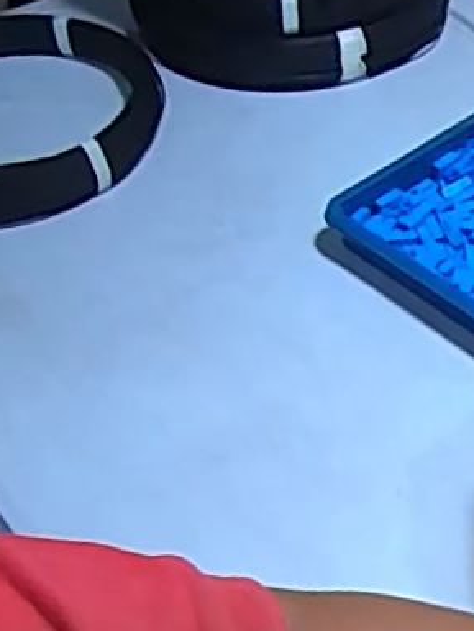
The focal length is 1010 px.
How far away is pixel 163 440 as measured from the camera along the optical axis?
0.654 m

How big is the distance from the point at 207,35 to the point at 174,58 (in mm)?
47

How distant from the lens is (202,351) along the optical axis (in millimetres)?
715

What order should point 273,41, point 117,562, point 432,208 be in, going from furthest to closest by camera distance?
point 273,41, point 432,208, point 117,562

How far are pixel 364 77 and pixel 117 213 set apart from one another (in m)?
0.270

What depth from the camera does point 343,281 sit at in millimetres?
756

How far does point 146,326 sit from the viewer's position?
0.737m

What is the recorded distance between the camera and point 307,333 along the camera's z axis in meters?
0.714

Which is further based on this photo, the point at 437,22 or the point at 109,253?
the point at 437,22

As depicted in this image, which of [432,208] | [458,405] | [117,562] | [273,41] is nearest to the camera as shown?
[117,562]

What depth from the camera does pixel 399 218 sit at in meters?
0.764

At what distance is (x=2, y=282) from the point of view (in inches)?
30.27

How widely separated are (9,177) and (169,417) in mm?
242

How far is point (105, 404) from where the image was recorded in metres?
0.679

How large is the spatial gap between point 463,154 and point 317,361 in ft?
0.747

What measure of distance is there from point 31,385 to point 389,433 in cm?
24.7

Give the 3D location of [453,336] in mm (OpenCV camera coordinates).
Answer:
(153, 15, 705)

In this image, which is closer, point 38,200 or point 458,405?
point 458,405

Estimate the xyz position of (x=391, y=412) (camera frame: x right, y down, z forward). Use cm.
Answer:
(10.0, 6.3, 64.6)

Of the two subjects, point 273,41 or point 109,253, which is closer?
point 109,253

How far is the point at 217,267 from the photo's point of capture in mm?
777

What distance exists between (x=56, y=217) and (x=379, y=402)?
30.3 cm

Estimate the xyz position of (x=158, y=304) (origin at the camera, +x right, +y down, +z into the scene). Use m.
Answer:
(-0.058, -0.008, 0.755)
